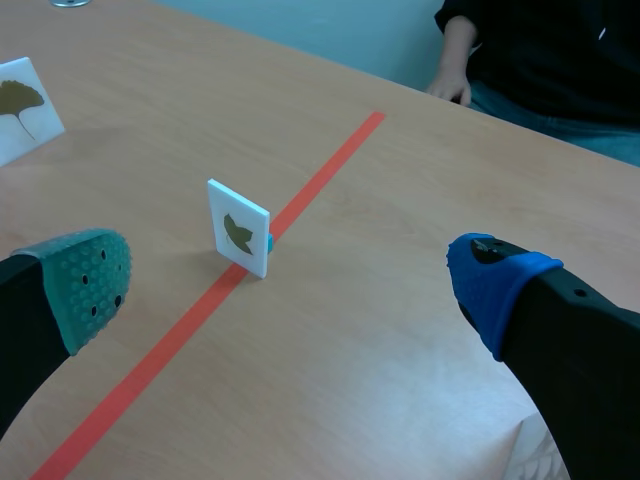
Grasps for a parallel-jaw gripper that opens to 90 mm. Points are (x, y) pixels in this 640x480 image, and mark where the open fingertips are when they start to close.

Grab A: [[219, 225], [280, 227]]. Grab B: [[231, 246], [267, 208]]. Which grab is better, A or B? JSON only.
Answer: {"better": "B", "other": "slips"}

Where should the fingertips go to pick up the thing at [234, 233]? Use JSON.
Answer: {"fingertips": [[203, 202], [278, 239]]}

